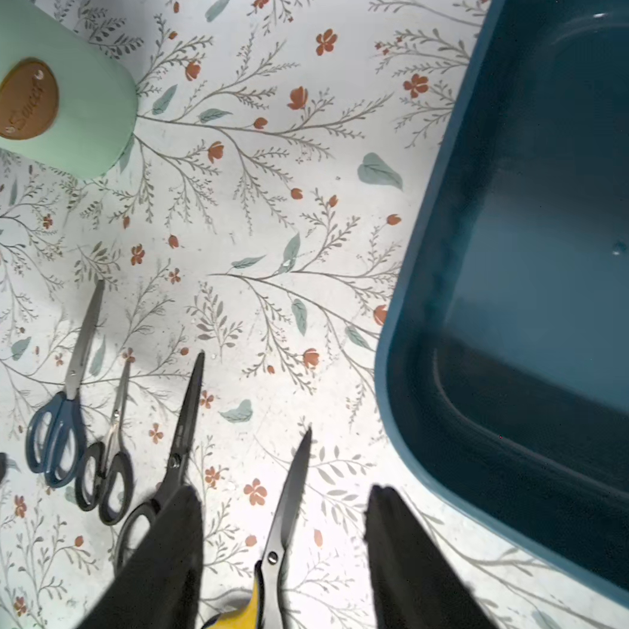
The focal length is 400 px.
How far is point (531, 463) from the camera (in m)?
0.202
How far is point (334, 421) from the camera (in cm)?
25.2
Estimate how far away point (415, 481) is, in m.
0.228
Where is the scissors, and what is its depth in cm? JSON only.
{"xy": [66, 428], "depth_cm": 35.2}
